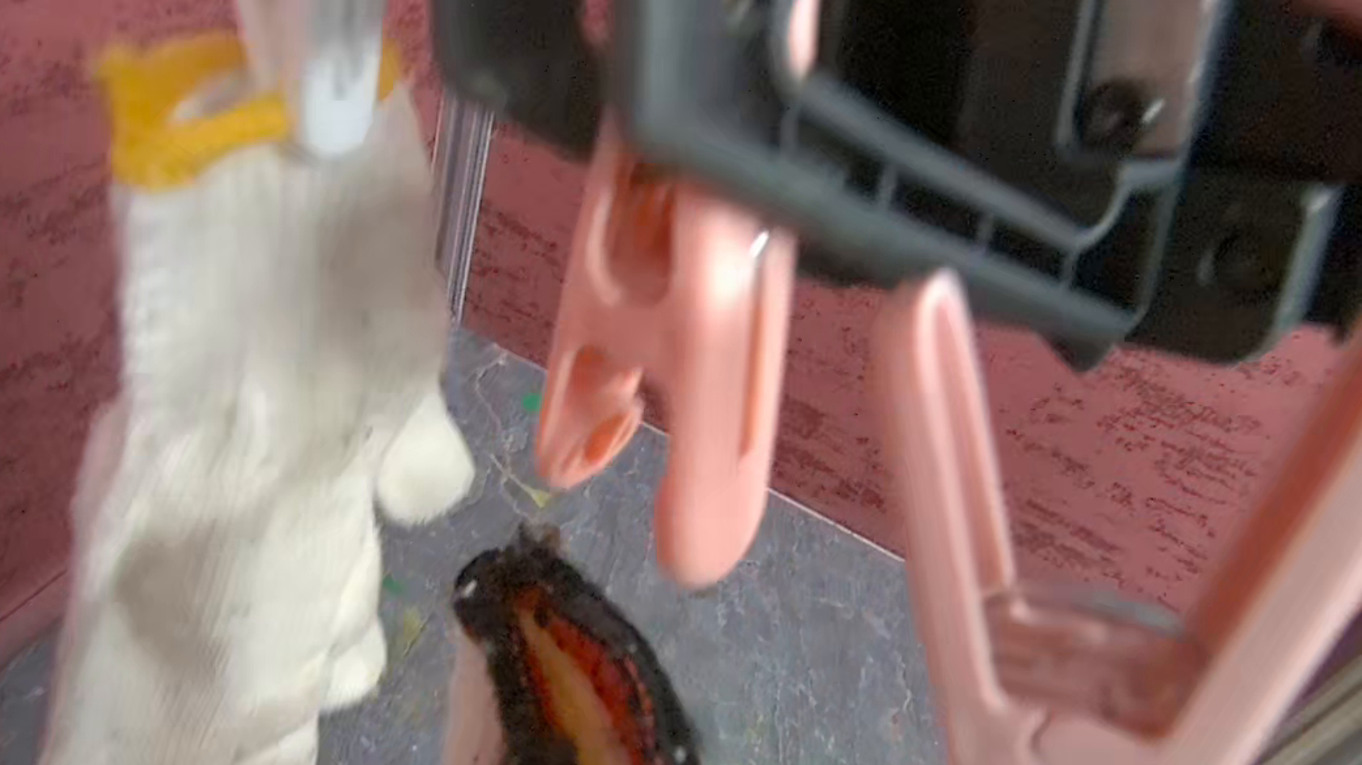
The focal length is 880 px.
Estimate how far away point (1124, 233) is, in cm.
10.1
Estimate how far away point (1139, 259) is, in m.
0.10
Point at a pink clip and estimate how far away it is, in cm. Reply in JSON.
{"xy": [677, 290], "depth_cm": 7.9}
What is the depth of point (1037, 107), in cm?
9.6
